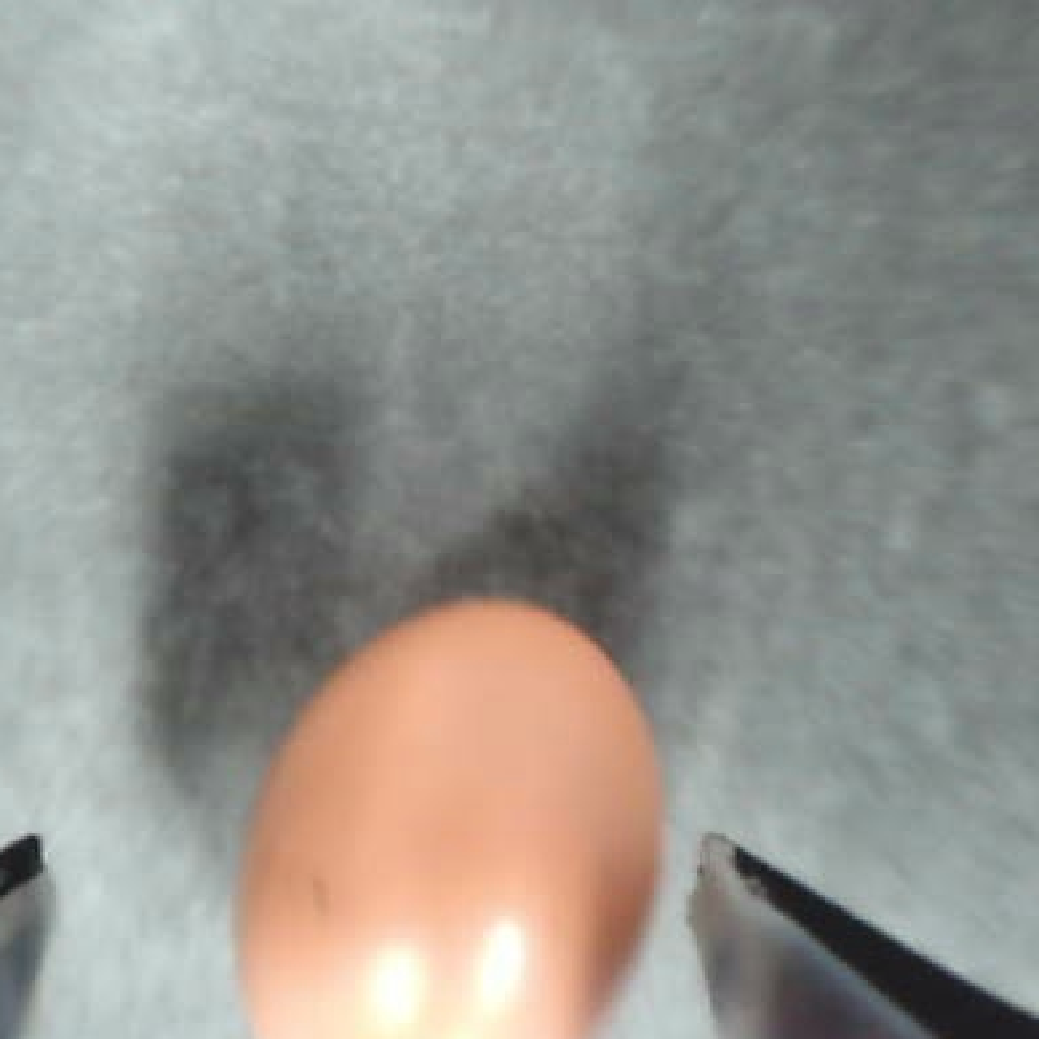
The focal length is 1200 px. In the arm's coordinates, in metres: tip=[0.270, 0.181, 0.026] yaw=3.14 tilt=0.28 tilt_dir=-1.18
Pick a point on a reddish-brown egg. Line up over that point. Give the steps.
Reddish-brown egg: at (455, 869)
Where the gripper would land: (375, 867)
Gap right in the picture ≈ 0.009 m
Gap up in the picture ≈ 0.008 m
Picture right, in the arm's axes = (cos(yaw), sin(yaw)) = (cos(3.14), sin(3.14)) = (-1.000, 0.002)
Picture up, in the arm's axes = (-sin(yaw), cos(yaw)) = (-0.002, -1.000)
Move = gap right × picture right + gap up × picture up = 0.009 × (-1.000, 0.002) + 0.008 × (-0.002, -1.000) = (-0.009, -0.008) m
Target = tip + move = (0.270, 0.181) + (-0.009, -0.008) = (0.261, 0.173) m
Length of the move = √((-0.009)² + (-0.008)²) = 0.012 m
Lined up already (within 0.02 m)? 0.012 < 0.02, so yes
